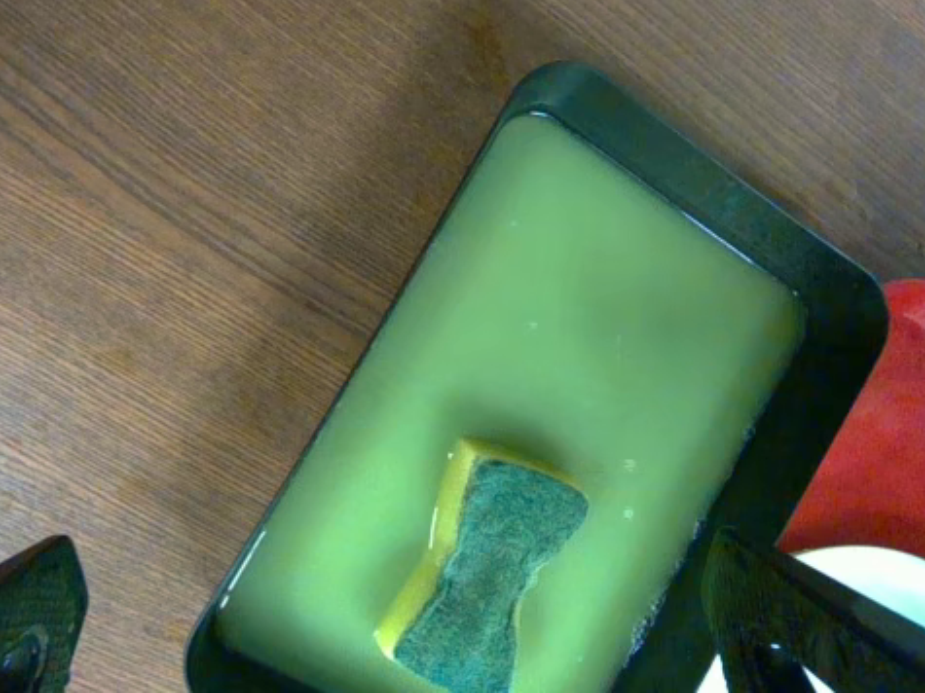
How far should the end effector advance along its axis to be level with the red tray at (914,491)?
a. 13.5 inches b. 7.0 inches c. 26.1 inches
b.
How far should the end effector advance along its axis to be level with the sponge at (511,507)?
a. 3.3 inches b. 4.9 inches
b.
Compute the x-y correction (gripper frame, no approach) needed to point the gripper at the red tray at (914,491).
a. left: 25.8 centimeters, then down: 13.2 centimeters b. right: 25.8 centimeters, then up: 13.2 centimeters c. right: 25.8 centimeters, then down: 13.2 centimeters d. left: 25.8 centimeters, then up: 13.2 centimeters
c.
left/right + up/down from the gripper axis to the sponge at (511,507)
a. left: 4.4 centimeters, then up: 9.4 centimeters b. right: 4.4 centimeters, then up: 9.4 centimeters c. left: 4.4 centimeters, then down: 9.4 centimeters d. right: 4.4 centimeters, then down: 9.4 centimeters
d.
